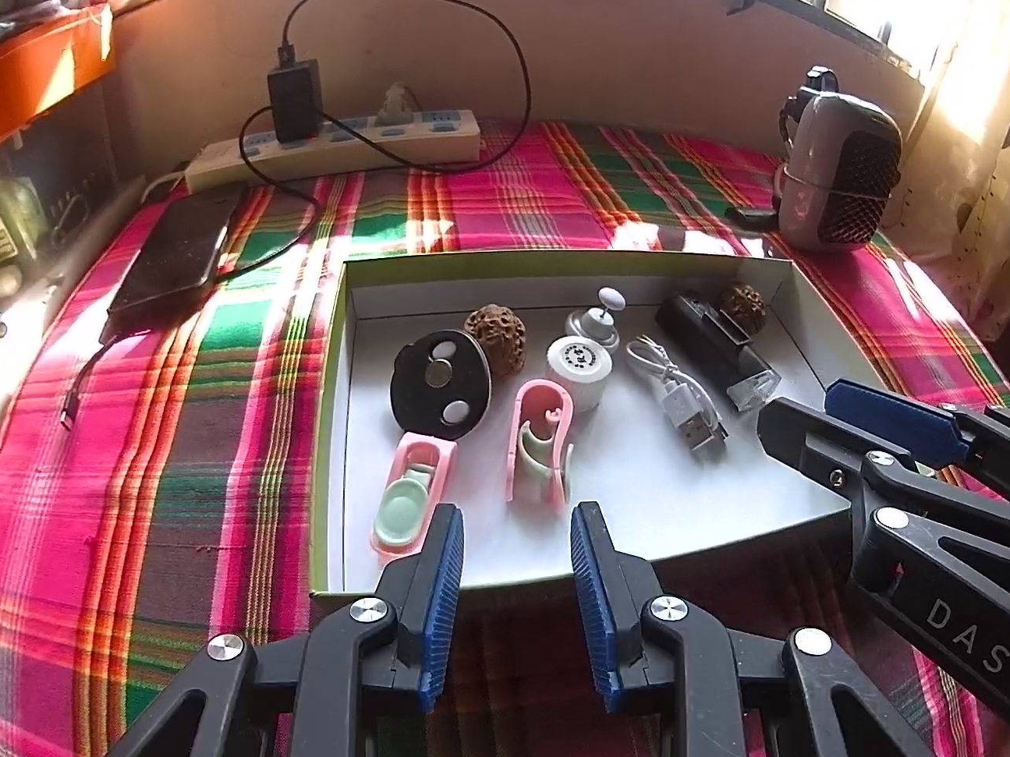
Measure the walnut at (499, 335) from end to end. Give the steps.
Real span ~ 3.0 cm
Edges: (482, 306), (519, 369)
Apparent span = sqrt((519 - 482)**2 + (369 - 306)**2) = 73 px
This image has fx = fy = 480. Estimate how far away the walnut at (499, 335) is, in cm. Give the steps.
Depth = focal length * real span / apparent span = 480 * 3.0 / 73 = 19.7 cm
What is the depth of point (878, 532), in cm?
7.0
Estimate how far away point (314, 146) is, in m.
0.323
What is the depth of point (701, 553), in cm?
12.8
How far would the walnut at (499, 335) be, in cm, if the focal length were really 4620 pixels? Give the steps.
Depth = focal length * real span / apparent span = 4620 * 3.0 / 73 = 189.9 cm
